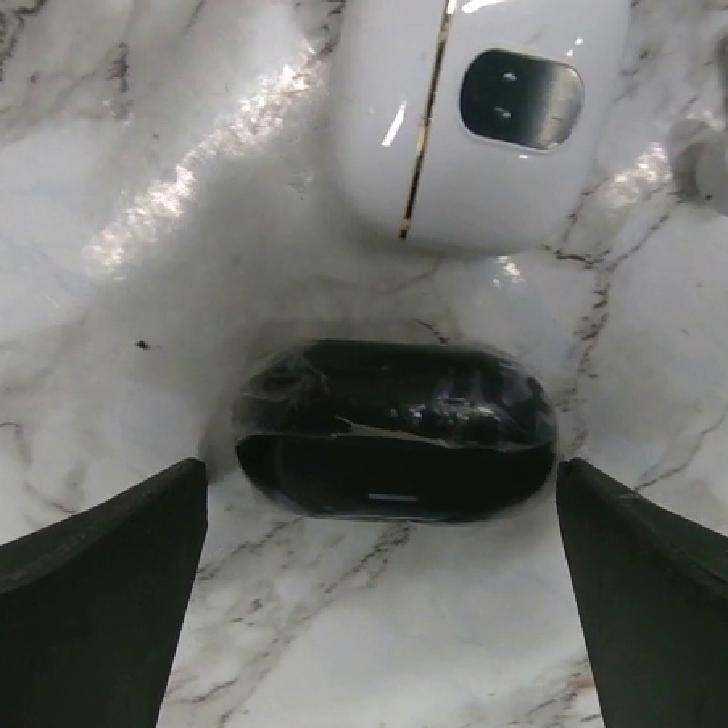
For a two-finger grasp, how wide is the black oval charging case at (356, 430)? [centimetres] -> 3.5 centimetres
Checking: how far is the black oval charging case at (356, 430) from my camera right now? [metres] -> 0.120 metres
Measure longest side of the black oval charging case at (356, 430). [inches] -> 2.5 inches
